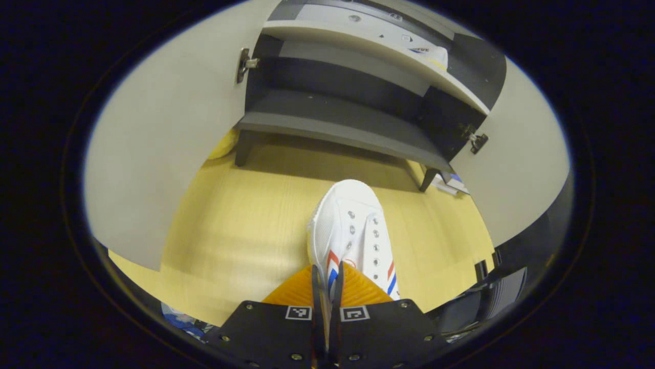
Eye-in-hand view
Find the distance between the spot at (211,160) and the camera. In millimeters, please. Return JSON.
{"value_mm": 253}

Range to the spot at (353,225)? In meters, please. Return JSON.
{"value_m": 0.164}

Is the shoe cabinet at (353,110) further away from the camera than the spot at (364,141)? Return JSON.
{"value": true}

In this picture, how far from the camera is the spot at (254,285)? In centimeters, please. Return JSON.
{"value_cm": 15.4}

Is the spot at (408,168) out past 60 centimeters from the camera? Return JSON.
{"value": false}

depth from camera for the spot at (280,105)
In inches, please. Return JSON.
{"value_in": 8.9}

